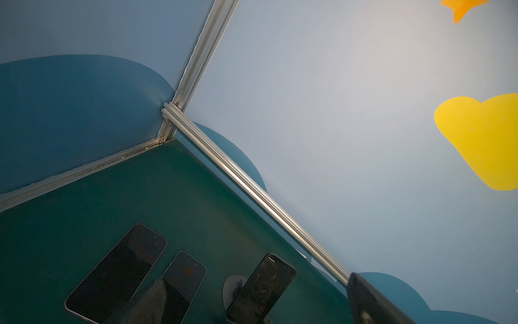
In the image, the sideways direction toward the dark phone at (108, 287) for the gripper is left.
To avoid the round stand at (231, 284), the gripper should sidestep right.
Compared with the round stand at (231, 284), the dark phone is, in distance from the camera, closer.
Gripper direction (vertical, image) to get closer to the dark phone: down.
